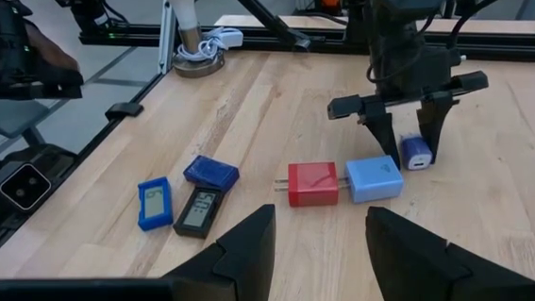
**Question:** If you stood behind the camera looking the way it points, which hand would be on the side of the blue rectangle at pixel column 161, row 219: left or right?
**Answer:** left

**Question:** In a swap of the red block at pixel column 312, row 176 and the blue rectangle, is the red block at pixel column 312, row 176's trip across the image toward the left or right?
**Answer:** left

